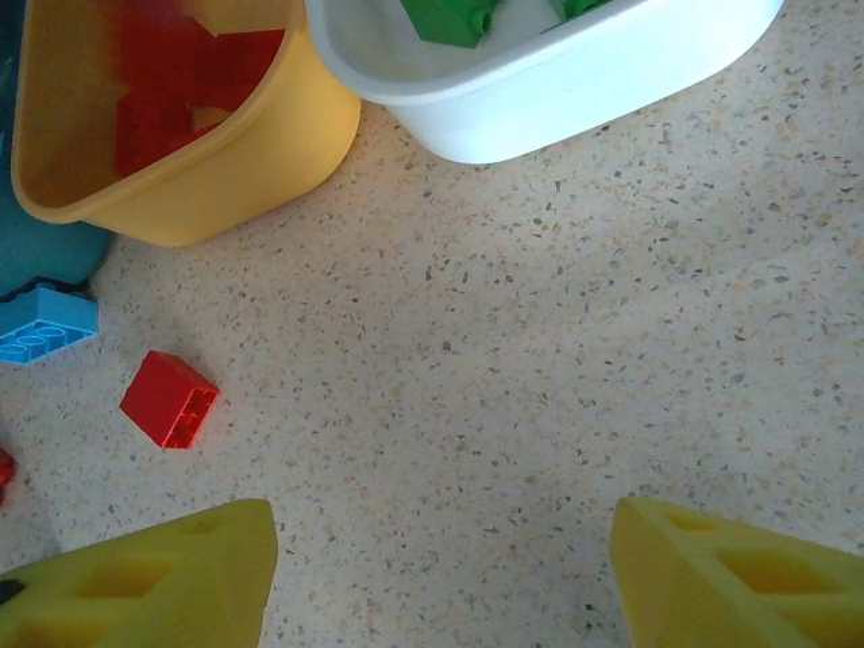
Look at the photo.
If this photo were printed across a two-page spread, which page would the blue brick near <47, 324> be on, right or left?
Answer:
left
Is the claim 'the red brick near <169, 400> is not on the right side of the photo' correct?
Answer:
yes
